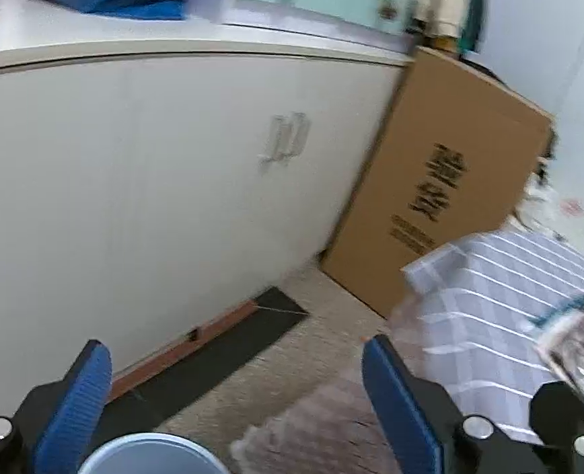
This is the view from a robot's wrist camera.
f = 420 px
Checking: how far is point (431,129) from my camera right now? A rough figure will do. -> Roughly 111 cm from the viewpoint.
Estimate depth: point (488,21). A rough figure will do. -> Point (488,21) sits about 142 cm away.
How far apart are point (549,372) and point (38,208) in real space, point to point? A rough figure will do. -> Just about 57 cm.
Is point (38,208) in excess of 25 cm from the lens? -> Yes.
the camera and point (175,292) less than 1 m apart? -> Yes.
